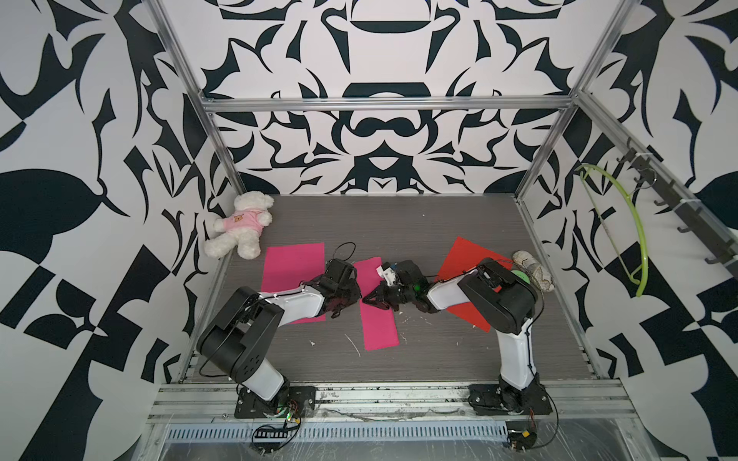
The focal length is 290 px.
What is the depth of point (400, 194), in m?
1.27
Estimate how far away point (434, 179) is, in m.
1.23
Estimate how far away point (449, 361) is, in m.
0.83
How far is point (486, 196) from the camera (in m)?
1.25
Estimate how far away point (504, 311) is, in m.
0.53
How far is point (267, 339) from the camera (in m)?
0.47
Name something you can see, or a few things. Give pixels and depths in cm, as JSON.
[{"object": "white teddy bear pink shirt", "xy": [242, 230], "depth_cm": 101.5}]
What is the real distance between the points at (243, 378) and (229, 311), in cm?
10.6
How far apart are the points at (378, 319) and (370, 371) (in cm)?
14.7
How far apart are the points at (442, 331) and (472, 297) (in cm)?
36.3
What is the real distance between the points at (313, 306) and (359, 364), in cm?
30.3
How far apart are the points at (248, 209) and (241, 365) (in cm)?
72.3
